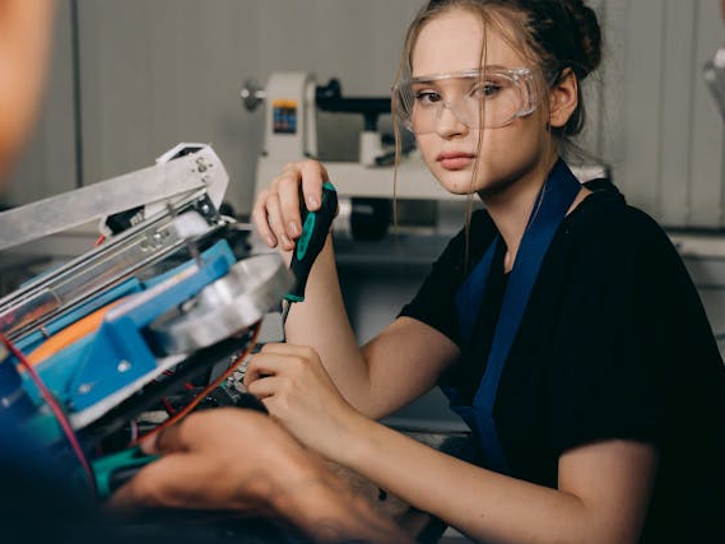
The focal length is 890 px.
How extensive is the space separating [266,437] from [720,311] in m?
2.08

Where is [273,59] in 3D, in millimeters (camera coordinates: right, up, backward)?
(-280, 668, -2791)

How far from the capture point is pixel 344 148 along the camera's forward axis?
276 centimetres

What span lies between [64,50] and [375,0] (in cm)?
105

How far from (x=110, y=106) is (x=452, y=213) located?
119 cm

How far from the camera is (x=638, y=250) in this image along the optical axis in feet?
3.48

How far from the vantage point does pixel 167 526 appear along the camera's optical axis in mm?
407

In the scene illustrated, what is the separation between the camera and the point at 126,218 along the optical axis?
0.96 m

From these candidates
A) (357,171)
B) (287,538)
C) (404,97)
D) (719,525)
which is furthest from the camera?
(357,171)

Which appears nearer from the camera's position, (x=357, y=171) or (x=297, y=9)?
(x=357, y=171)

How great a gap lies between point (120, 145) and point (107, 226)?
6.87 ft

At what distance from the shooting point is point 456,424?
2537mm

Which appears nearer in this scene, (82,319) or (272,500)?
(272,500)

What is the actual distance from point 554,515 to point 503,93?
22.2 inches

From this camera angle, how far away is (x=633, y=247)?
3.48 feet

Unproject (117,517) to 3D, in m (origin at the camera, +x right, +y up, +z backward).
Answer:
(-0.11, -0.11, -0.42)

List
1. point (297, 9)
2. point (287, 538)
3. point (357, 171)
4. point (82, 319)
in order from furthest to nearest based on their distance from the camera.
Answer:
point (297, 9)
point (357, 171)
point (82, 319)
point (287, 538)

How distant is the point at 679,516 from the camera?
110 cm

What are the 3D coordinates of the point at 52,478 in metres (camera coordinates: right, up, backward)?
(-0.13, -0.09, -0.39)

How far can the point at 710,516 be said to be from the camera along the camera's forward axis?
109 cm

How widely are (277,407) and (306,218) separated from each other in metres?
0.37

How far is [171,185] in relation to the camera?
950 mm

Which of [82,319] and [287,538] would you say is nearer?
[287,538]
